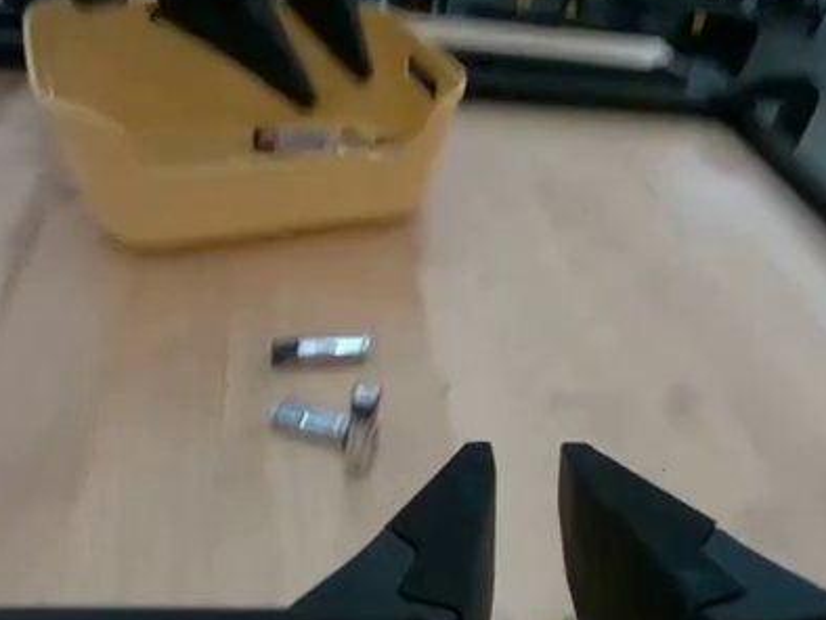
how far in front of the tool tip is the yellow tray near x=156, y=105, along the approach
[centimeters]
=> 32.0 cm more.
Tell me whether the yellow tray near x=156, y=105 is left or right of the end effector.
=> I'm going with left.
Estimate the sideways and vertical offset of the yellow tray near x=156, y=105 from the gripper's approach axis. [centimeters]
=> It's 19.1 cm to the left and 5.2 cm up.
